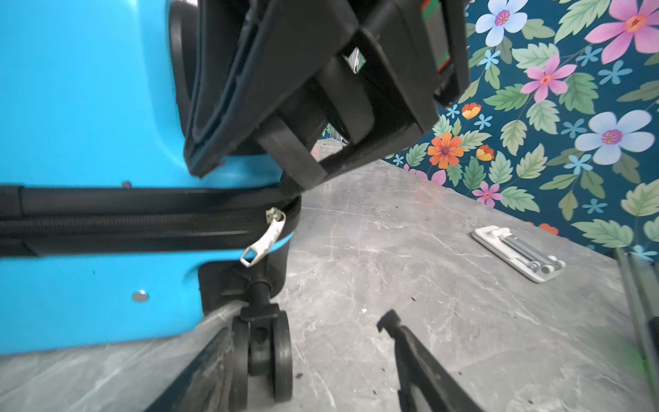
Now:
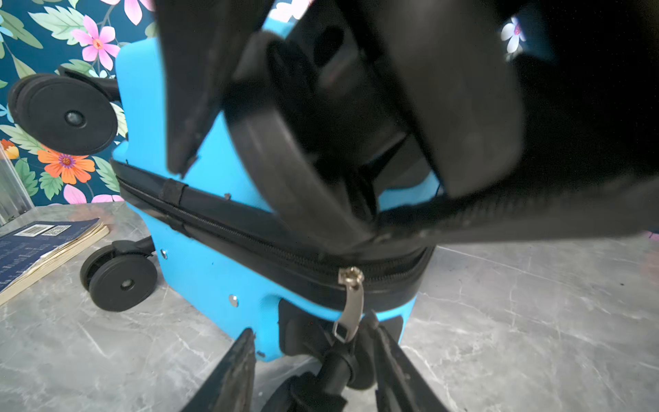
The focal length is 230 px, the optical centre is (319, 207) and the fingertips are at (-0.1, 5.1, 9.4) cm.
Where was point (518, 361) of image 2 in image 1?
[331, 282]
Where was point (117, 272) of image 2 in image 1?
out of view
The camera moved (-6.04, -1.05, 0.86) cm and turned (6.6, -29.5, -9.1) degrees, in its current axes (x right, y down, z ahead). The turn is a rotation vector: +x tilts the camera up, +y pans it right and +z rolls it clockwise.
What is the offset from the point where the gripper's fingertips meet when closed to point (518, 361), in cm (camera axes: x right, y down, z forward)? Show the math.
Same point in image 1: (331, 282)
Lens distortion: small
Without the rotation = (331, 282) rotated by (-6.6, 29.5, 9.1) degrees = (451, 341)
Parallax in x = 451 - 518 = -67 px
Pixels from centre = 451 - 319 = 132 px
Depth = (focal length * move right - pixels from centre * move ahead) / parallax = (230 * (-6.04) - 132 * 0.86) / (-67) = (-1389.2 - 113.52) / (-67) = -1502.72 / (-67) = 22.4 cm
Right of the camera: about 19.5 cm
Down from the camera: about 14.1 cm
From the fingertips = (right, down, depth) - fingertips = (19.5, 14.1, 22.4) - (-0.1, 5.1, 9.4) = (19.6, 9.0, 13.0) cm
If I closed now, would that point be between the fingertips? no
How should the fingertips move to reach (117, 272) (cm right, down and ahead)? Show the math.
Same point in image 1: out of view, so can't triangulate
Depth: about 22.5 cm
Right of the camera: about -19.8 cm
Down from the camera: about 6.0 cm
From the fingertips = (right, down, depth) - fingertips = (-19.8, 6.0, 22.5) - (-0.1, 5.1, 9.4) = (-19.7, 0.9, 13.1) cm
If I closed now, would that point be between the fingertips? no
